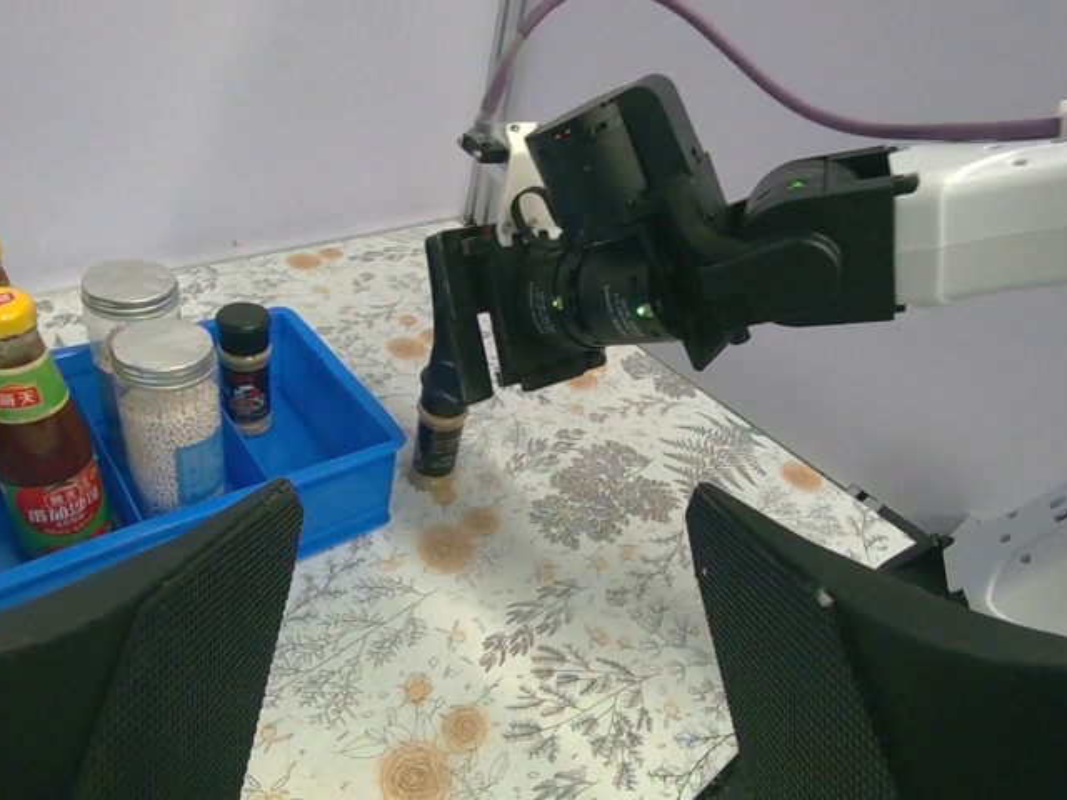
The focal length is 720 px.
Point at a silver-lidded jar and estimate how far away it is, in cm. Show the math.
Location: (162, 349)
Endpoints: (120, 422), (219, 409)
Size in pixels = sqrt((219 - 120)^2 + (422 - 409)^2) = 100 px
Physical size: about 5.7 cm
Depth = focal length * physical size / size in pixels = 720 * 5.7 / 100 = 41.0 cm
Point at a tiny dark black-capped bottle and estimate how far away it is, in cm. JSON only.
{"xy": [245, 320], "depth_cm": 53.8}
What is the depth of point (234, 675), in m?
0.113
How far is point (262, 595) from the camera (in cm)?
12.7
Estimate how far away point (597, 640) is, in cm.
50.4
